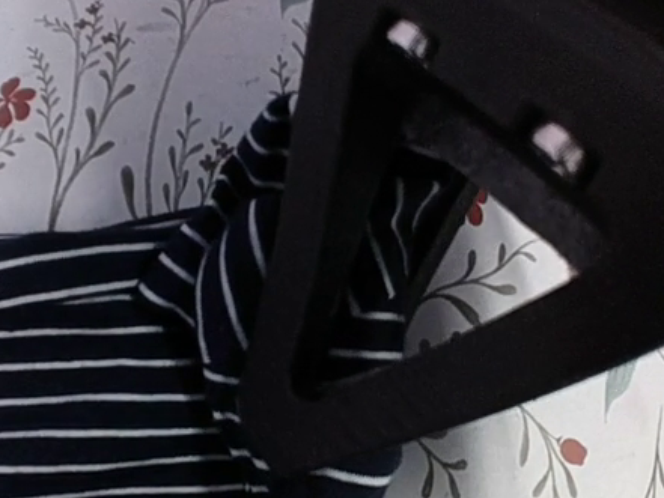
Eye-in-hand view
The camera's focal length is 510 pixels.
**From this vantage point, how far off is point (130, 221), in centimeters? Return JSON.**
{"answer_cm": 10.8}

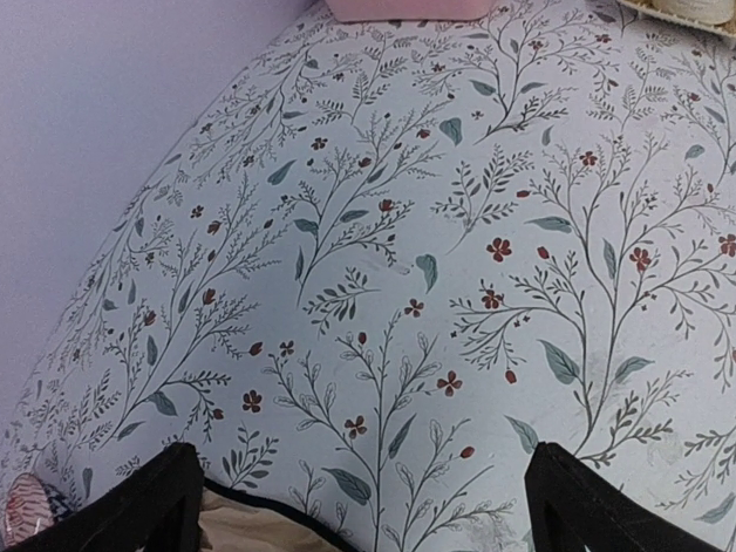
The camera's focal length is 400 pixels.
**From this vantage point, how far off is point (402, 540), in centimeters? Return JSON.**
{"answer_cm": 19.1}

